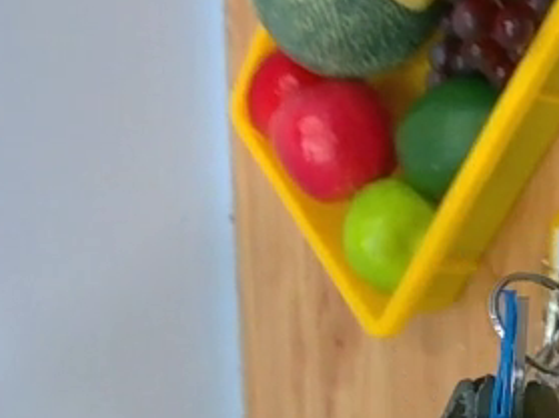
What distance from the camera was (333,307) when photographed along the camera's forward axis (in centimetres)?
68.6

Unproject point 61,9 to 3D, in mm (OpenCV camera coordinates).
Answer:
(-166, -159, 788)

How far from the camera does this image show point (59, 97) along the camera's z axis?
782mm

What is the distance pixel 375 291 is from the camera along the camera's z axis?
21.78 inches

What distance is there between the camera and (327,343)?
27.29 inches

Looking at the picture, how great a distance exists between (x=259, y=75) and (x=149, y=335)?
27.6 centimetres

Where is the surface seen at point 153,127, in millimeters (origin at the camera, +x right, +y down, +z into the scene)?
(-102, -69, 819)

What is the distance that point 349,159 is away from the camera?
1.781 feet

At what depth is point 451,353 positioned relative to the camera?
0.57 metres

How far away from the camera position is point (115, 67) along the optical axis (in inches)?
31.72

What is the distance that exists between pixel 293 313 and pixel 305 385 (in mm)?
61

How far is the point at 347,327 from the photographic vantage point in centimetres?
67.1

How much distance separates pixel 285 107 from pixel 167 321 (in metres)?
0.31

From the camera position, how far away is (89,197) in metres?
0.79

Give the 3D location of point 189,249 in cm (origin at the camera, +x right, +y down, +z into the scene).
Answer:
(-7.5, 3.7, 82.3)

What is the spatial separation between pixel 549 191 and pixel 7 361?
46.0cm

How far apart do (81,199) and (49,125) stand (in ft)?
0.21
